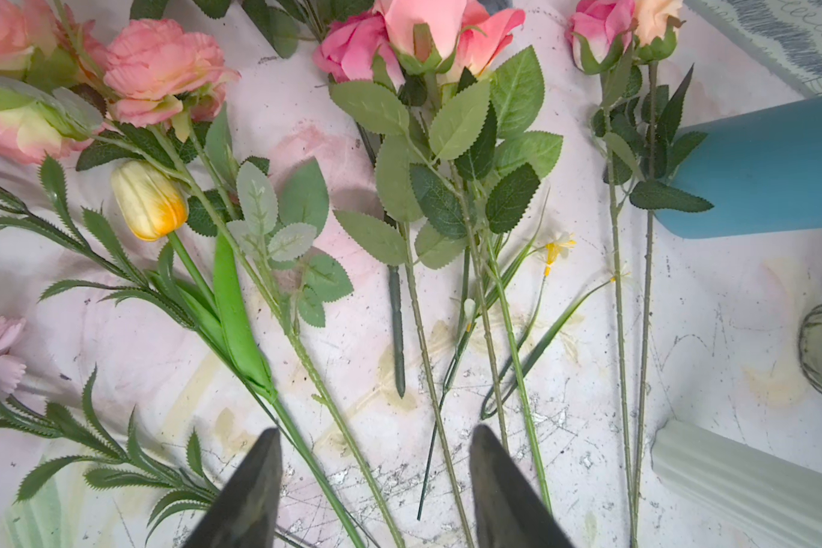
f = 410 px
the yellow tulip at (154, 208) longest dimension (centimeters): 4.3
the yellow tulip at (154, 208) distance from lens (centimeters): 22.5
